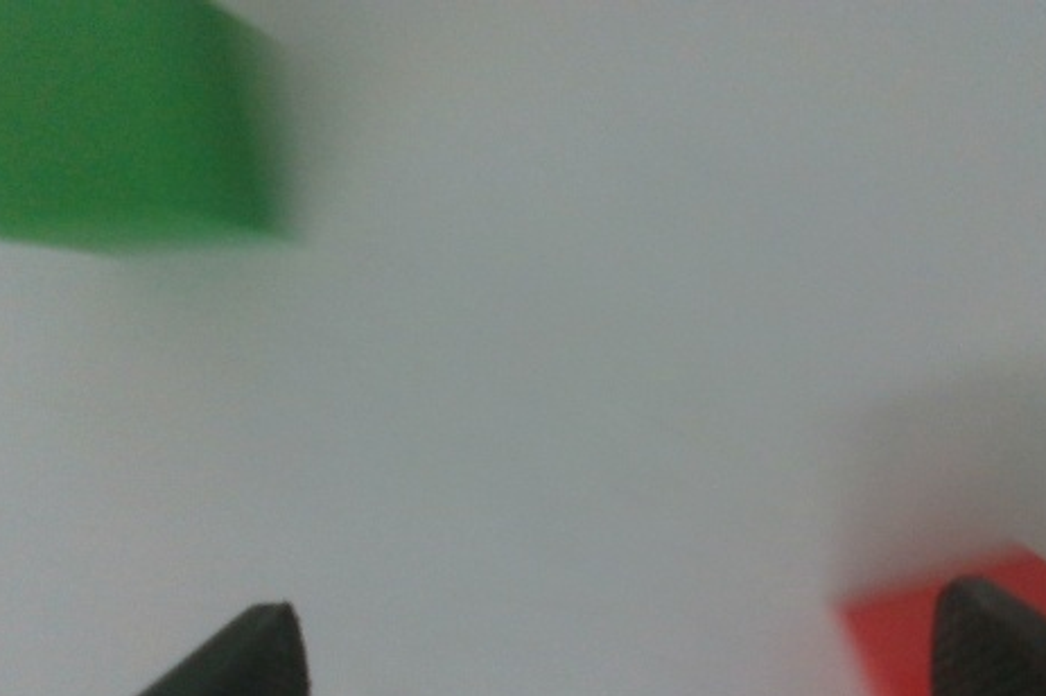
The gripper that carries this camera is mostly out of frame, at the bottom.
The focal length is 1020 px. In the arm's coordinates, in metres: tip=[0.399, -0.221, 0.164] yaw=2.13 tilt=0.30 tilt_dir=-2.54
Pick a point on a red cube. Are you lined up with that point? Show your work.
Red cube: pixel (900, 649)
Going straight down, the gripper lands at: (627, 498)
Gap right in the image ≈ 0.061 m
Gap up in the image ≈ -0.033 m
Image right, in the arm's axes = (cos(yaw), sin(yaw)) = (cos(2.13), sin(2.13)) = (-0.531, 0.848)
Image up, in the arm's axes = (-sin(yaw), cos(yaw)) = (-0.848, -0.531)
Move = gap right × image right + gap up × image up = 0.061 × (-0.531, 0.848) + (-0.033) × (-0.848, -0.531) = (-0.004, 0.069) m
Target = tip + move = (0.399, -0.221) + (-0.004, 0.069) = (0.395, -0.152) m
Length of the move = √((-0.004)² + 0.069²) = 0.069 m
Lined up (within 0.02 m)? 0.069 ≥ 0.02, so no
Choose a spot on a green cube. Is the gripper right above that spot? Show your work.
Green cube: pixel (107, 116)
Going straight down, the gripper lands at: (627, 498)
Gap right in the image ≈ -0.100 m
Gap up in the image ≈ 0.086 m
Image right, in the arm's axes = (cos(yaw), sin(yaw)) = (cos(2.13), sin(2.13)) = (-0.531, 0.848)
Image up, in the arm's axes = (-sin(yaw), cos(yaw)) = (-0.848, -0.531)
Move = gap right × image right + gap up × image up = -0.100 × (-0.531, 0.848) + 0.086 × (-0.848, -0.531) = (-0.020, -0.130) m
Target = tip + move = (0.399, -0.221) + (-0.020, -0.130) = (0.379, -0.351) m
Length of the move = √((-0.020)² + (-0.130)²) = 0.132 m
Lined up (within 0.02 m)? 0.132 ≥ 0.02, so no
